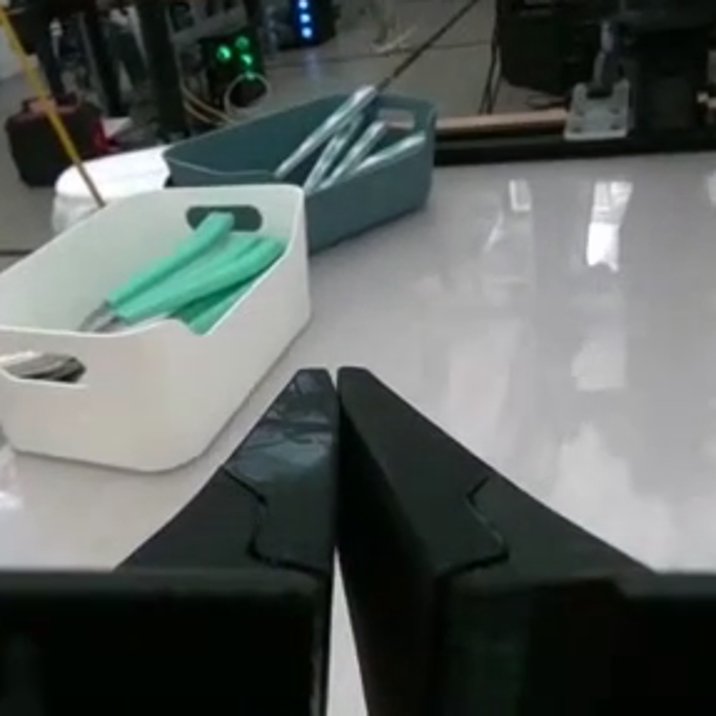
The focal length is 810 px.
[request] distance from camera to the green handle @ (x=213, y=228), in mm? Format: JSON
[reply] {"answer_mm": 520}
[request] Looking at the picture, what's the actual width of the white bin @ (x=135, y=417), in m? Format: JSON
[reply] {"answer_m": 0.200}
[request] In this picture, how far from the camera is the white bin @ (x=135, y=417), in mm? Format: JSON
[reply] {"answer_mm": 384}
